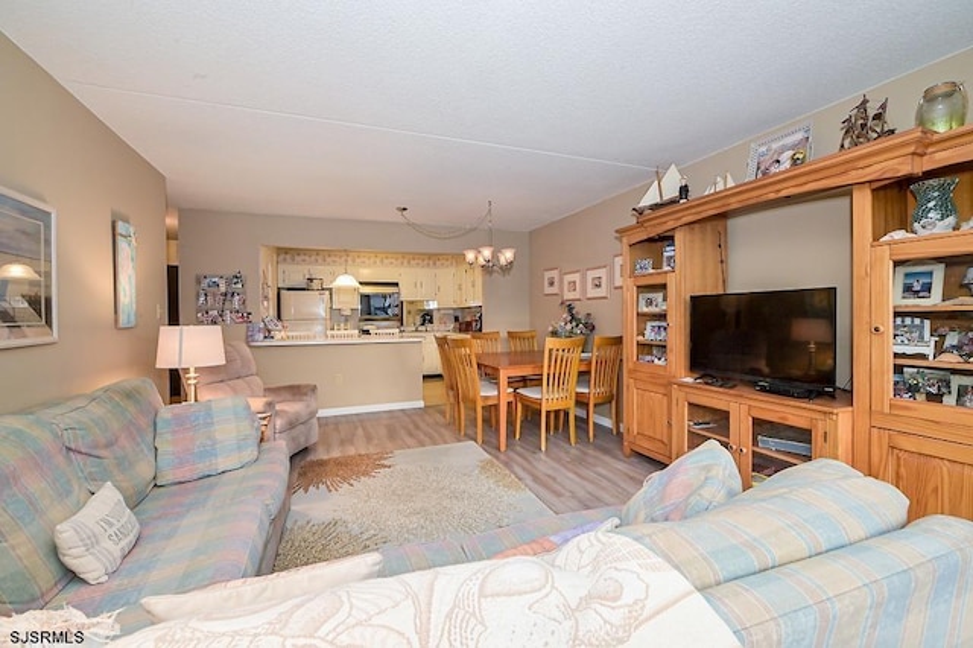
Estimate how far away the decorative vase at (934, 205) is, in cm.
189.1
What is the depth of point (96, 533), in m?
1.34
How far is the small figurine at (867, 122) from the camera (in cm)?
207.8
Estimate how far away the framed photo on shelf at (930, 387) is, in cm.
189.5
